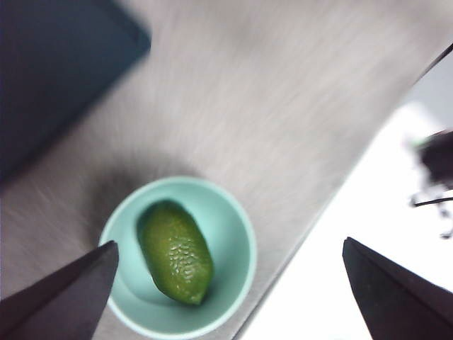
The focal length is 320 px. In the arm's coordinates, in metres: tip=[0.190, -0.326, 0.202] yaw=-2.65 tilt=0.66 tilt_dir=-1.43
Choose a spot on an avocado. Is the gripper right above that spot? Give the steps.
Avocado: pixel (175, 251)
Spot straight below the gripper: (187, 251)
Error right in the image ≈ -0.009 m
Error up in the image ≈ 0.000 m
Image right, in the arm's axes = (cos(yaw), sin(yaw)) = (cos(-2.65), sin(-2.65)) = (-0.882, -0.472)
Image up, in the arm's axes = (-sin(yaw), cos(yaw)) = (0.472, -0.882)
Move = error right * image right + error up * image up = -0.009 * (-0.882, -0.472) + 0.000 * (0.472, -0.882) = (0.008, 0.004) m
New position = tip + move = (0.190, -0.326) + (0.008, 0.004) = (0.198, -0.322) m
Distance to move = sqrt(0.008^2 + 0.004^2) = 0.009 m
Lined up (within 0.02 m)? 0.009 < 0.02, so yes
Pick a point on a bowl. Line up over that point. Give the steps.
Bowl: pixel (233, 234)
Spot straight below the gripper: (187, 251)
Error right in the image ≈ 0.040 m
Error up in the image ≈ 0.014 m
Image right, in the arm's axes = (cos(yaw), sin(yaw)) = (cos(-2.65), sin(-2.65)) = (-0.882, -0.472)
Image up, in the arm's axes = (-sin(yaw), cos(yaw)) = (0.472, -0.882)
Move = error right * image right + error up * image up = 0.040 * (-0.882, -0.472) + 0.014 * (0.472, -0.882) = (-0.029, -0.031) m
New position = tip + move = (0.190, -0.326) + (-0.029, -0.031) = (0.161, -0.357) m
Distance to move = sqrt((-0.029)^2 + (-0.031)^2) = 0.042 m
Lined up already (within 0.02 m)? 0.042 >= 0.02, so no
